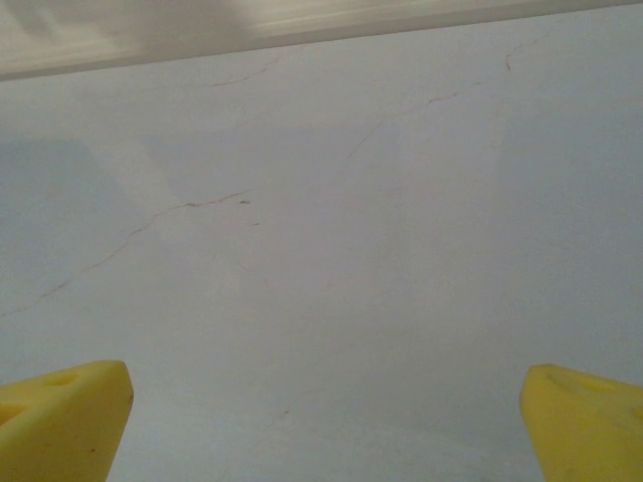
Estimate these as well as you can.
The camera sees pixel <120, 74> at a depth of 46.6 centimetres.
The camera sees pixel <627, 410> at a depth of 6.8 centimetres.
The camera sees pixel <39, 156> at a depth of 37.9 centimetres.
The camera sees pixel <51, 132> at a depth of 40.9 centimetres.
